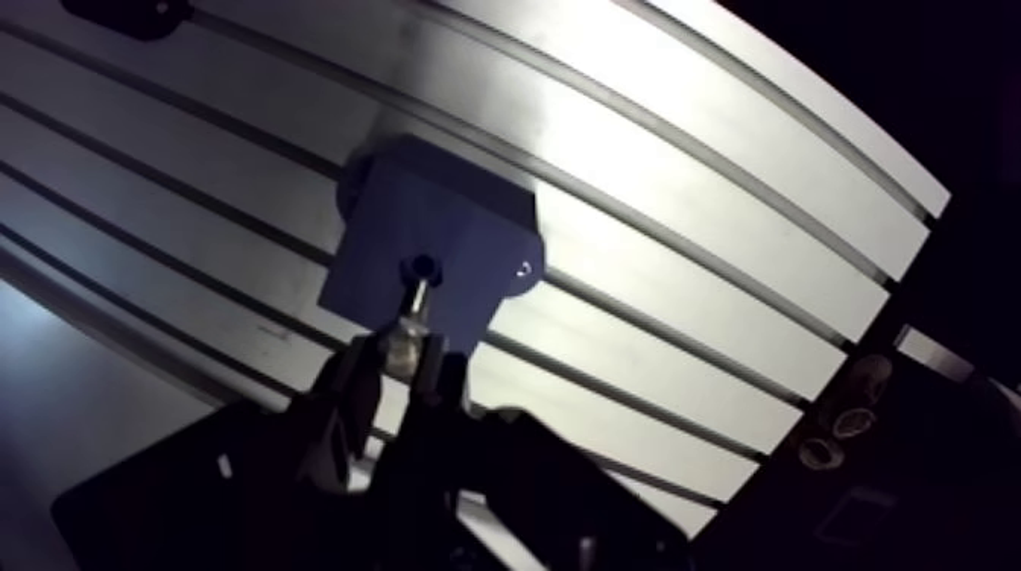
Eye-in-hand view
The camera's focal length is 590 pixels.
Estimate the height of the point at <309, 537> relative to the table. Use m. 0.236
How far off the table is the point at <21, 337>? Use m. 0.015
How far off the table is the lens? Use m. 0.297
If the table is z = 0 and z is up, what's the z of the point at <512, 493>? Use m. 0.202
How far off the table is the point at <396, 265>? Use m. 0.070
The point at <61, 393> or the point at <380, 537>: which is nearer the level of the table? point at <61, 393>
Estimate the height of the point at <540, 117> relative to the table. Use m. 0.000
